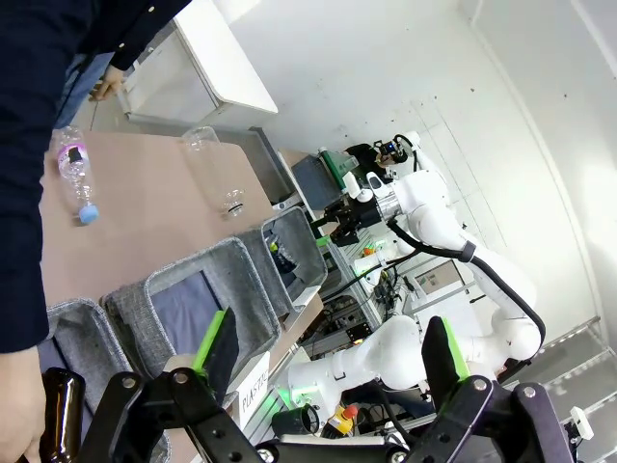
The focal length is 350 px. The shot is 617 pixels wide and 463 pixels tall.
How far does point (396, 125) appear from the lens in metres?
2.70

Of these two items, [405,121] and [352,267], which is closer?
[352,267]

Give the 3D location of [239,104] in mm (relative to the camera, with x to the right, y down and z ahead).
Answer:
(-280, -536, 1335)

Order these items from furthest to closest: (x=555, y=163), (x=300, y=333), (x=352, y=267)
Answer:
(x=555, y=163) → (x=352, y=267) → (x=300, y=333)

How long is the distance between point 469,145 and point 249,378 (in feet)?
8.54

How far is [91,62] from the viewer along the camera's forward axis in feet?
1.75

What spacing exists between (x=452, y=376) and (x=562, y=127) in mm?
2773

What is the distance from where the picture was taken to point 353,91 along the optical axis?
108.12 inches

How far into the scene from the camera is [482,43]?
7.600 ft

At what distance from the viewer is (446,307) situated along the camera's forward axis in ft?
6.94

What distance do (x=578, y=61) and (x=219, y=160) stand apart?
218.9 centimetres

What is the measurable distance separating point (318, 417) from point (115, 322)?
0.63 meters

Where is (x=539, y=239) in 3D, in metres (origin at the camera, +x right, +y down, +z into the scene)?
(1.904, 0.025, 2.451)

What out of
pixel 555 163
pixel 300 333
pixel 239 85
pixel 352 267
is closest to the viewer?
pixel 300 333

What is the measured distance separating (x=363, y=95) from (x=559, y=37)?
1.65 meters

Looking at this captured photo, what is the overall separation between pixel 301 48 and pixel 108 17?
223.7 cm

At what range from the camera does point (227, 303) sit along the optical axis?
0.68 metres

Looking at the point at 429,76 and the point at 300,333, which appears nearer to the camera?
the point at 300,333

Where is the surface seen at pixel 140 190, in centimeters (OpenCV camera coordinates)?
(-33.1, -9.1, 63.2)

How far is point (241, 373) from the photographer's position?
563 millimetres

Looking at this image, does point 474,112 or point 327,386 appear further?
point 474,112

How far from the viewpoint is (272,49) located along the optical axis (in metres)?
2.33

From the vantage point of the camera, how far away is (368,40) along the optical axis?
8.232 feet
